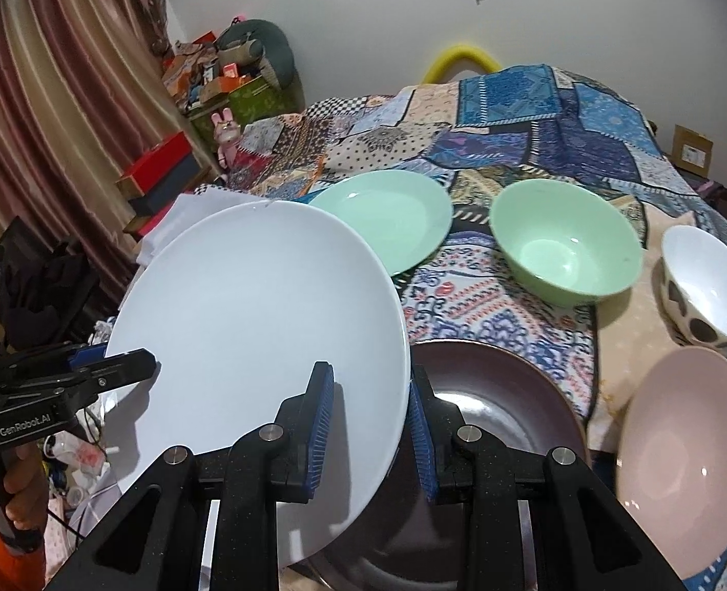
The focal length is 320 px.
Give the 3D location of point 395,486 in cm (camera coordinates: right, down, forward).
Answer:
(2.0, 11.9, 17.2)

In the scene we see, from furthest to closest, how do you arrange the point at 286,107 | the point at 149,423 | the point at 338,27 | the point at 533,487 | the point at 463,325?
the point at 286,107 → the point at 338,27 → the point at 463,325 → the point at 149,423 → the point at 533,487

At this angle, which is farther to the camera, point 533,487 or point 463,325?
point 463,325

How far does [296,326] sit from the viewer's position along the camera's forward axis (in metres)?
0.15

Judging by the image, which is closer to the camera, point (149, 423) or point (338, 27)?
point (149, 423)

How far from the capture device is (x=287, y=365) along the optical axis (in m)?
0.14

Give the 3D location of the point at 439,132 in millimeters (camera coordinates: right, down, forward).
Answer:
(150, -324, 560)

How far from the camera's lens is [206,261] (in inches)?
6.91

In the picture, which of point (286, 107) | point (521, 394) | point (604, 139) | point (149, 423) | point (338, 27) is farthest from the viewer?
point (286, 107)

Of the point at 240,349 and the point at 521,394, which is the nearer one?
the point at 240,349

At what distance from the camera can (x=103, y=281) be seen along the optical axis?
123.4cm

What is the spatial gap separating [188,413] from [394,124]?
682 millimetres

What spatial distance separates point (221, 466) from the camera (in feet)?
0.23

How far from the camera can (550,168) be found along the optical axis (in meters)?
0.37

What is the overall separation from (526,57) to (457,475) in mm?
1573

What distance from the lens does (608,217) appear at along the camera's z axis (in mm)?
222

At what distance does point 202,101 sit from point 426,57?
109.5cm

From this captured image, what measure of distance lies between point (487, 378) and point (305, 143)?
943 millimetres

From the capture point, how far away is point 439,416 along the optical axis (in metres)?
0.09

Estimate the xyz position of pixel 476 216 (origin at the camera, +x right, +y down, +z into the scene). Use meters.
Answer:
(0.114, -0.080, 0.298)

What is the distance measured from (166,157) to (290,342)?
1050 mm

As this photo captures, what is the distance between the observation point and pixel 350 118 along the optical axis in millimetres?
868

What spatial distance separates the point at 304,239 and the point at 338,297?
3.8 cm
